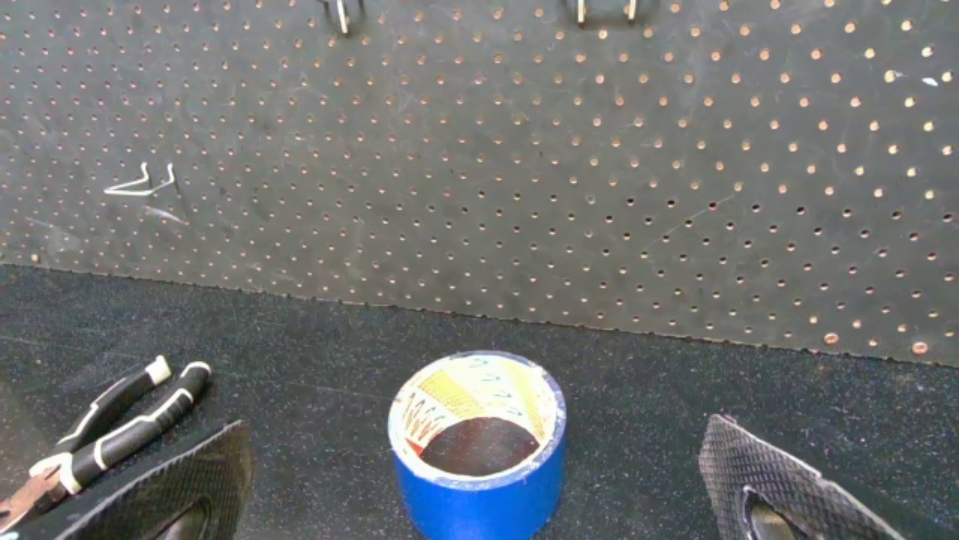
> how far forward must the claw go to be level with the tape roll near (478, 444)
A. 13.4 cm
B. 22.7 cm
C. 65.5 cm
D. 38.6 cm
A
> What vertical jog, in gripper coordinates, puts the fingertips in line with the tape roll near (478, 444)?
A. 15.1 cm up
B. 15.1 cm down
B
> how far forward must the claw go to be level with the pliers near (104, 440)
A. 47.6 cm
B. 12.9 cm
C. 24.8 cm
B
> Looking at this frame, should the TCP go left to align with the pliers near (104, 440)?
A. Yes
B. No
A
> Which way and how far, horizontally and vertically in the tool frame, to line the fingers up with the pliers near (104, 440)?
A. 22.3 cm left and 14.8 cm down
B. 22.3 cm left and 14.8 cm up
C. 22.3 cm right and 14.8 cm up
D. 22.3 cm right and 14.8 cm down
A
